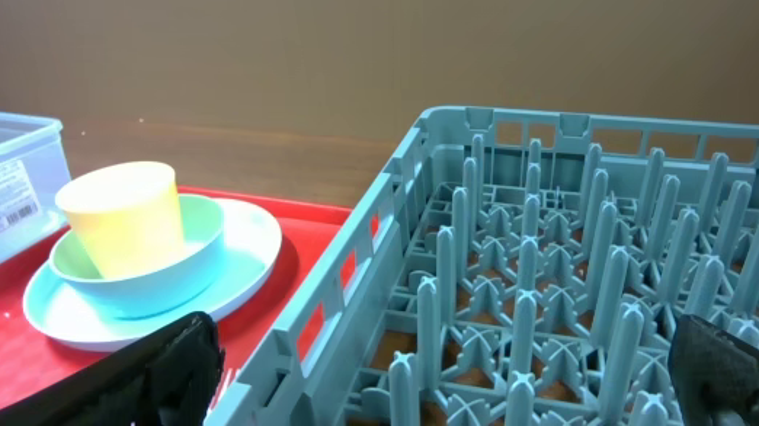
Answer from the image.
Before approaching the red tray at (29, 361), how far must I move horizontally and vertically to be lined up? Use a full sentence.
The end effector points straight at the red tray after shifting 27.8 cm to the left and 18.0 cm down.
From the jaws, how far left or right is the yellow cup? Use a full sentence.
Relative to the jaws, the side-to-side position of the yellow cup is 22.8 cm to the left.
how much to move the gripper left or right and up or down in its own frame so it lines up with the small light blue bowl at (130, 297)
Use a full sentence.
The in-plane displacement from the gripper axis to the small light blue bowl at (130, 297) amounts to 21.4 cm to the left and 14.4 cm down.
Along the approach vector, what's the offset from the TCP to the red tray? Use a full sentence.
In the gripper's forward direction, the gap from the tips to the red tray measures 15.6 cm.
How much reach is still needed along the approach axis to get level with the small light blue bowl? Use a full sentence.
Measured along the approach axis, the fingertips are short of the small light blue bowl by 17.8 cm.
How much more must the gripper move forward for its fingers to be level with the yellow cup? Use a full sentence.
The forward distance from the fingertips along the approach axis to the yellow cup is 21.3 cm.
